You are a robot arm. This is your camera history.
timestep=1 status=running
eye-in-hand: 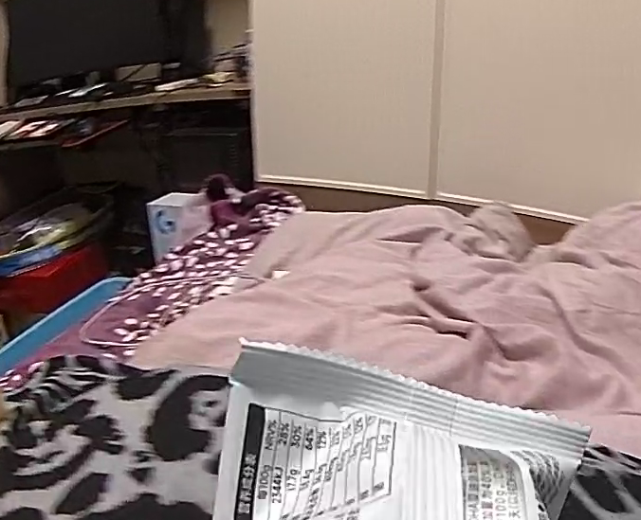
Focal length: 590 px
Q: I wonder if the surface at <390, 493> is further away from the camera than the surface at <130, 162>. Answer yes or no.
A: No
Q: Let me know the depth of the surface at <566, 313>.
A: Approx. 69cm
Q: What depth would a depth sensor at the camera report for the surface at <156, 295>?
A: Approx. 108cm
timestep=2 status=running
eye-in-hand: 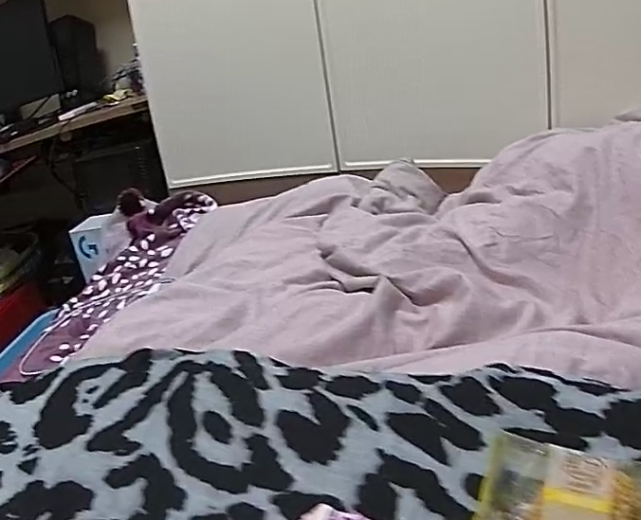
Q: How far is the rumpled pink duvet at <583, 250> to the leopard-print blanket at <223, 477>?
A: Approx. 58cm
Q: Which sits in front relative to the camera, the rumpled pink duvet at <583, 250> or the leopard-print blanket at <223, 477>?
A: The leopard-print blanket
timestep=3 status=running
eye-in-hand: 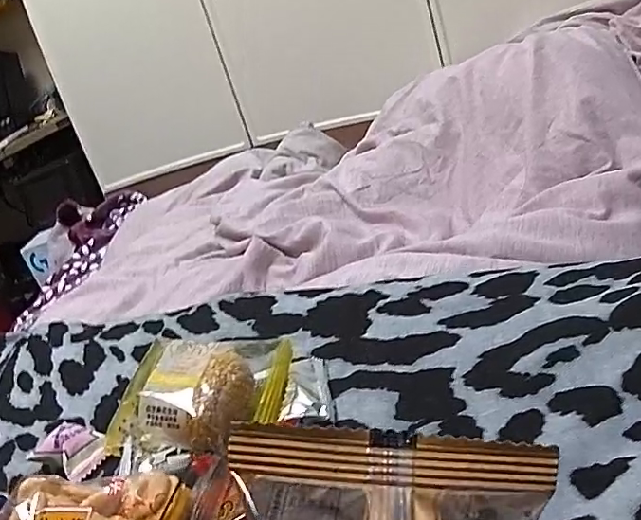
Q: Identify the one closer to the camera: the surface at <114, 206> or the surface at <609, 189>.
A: The surface at <609, 189>
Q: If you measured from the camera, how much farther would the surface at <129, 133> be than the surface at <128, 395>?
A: Approx. 115cm
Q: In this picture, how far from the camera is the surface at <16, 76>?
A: Approx. 174cm
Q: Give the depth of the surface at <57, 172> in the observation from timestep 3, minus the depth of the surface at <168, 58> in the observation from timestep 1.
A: -24cm
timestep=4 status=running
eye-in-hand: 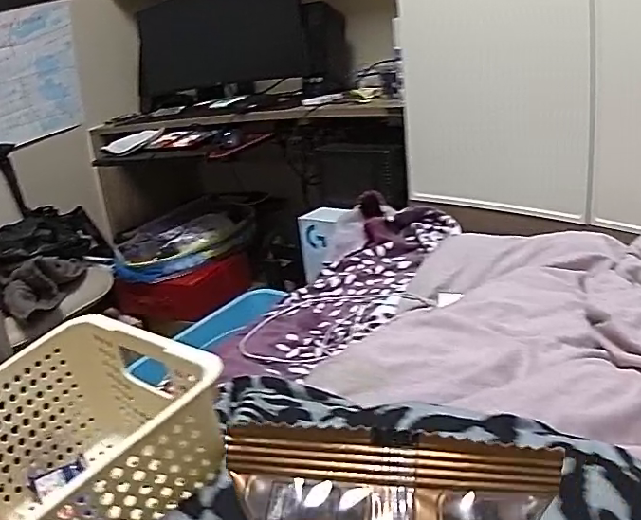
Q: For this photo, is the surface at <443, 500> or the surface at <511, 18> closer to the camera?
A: The surface at <443, 500>
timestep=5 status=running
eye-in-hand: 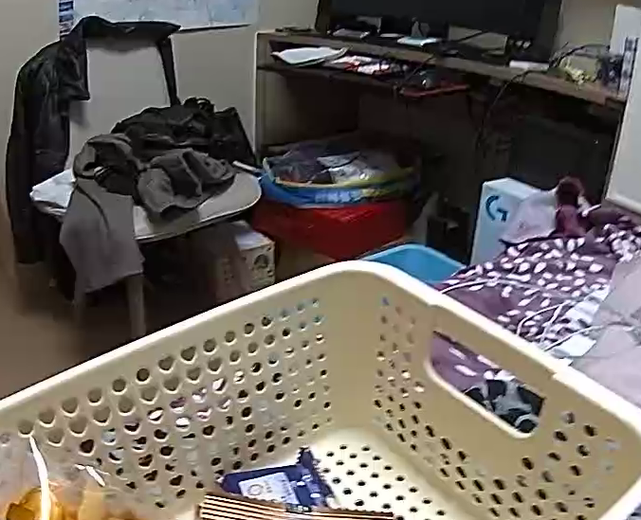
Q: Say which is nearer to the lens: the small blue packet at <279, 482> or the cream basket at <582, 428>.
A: The cream basket
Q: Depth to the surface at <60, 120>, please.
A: Approx. 149cm
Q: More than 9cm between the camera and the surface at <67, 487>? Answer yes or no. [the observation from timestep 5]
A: Yes
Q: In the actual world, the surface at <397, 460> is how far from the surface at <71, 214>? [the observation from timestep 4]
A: Approx. 216cm
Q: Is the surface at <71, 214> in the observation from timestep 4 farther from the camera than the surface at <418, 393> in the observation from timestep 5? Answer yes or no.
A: Yes
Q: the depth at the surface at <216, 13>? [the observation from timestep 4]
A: Approx. 187cm
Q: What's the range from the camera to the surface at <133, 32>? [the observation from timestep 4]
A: Approx. 235cm
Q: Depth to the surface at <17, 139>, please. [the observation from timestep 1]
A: Approx. 159cm
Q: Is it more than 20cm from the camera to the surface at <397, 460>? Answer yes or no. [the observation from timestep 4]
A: No
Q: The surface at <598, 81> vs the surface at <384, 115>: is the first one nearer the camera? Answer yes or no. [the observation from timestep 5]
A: Yes
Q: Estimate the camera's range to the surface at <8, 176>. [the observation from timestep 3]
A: Approx. 161cm
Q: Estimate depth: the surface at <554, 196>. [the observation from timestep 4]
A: Approx. 121cm
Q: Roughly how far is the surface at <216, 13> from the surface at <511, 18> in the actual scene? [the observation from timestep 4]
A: Approx. 111cm
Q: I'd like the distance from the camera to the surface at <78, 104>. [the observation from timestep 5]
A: Approx. 154cm
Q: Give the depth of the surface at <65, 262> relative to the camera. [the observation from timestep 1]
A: Approx. 165cm
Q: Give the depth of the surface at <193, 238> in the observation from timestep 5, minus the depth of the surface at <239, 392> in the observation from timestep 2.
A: 150cm
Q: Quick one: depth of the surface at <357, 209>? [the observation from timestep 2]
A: Approx. 100cm
